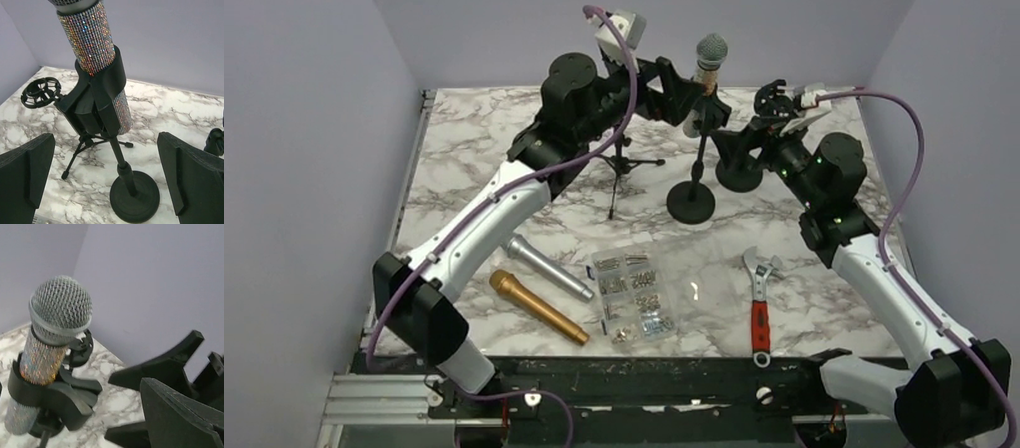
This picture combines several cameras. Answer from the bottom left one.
What is the lateral distance, with direction, from the gripper tips to the black clip at pixel (53, 398)? Use cm. Reply in plain English.
Roughly 2.4 cm to the left for the black clip at pixel (53, 398).
how far in front of the tool tip is the black clip at pixel (53, 398), along the approach
Use cm. Reply in plain English.
About 4.5 cm along the axis.
